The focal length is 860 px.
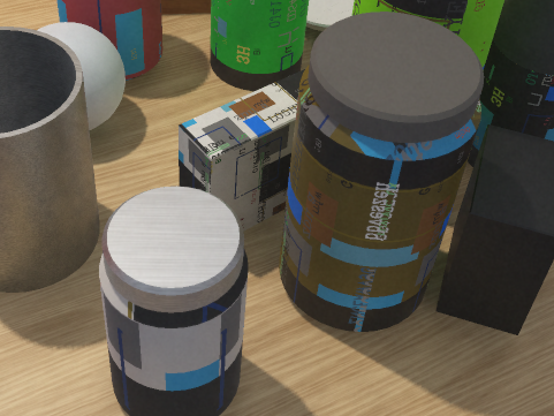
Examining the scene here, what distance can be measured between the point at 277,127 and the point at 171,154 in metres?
0.104

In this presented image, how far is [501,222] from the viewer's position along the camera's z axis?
1.306ft

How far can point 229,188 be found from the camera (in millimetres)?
449

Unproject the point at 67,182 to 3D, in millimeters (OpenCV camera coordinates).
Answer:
(-100, -12, 413)

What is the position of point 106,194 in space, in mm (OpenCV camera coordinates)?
(-99, -8, 498)

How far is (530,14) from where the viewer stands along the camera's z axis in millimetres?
454

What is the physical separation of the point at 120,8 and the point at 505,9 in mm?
227

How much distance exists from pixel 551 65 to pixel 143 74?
263mm

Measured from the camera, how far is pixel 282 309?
17.84 inches

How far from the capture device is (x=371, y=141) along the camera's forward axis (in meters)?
0.349

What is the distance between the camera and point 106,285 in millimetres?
345

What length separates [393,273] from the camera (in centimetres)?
40.6

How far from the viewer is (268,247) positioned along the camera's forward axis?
48.0cm

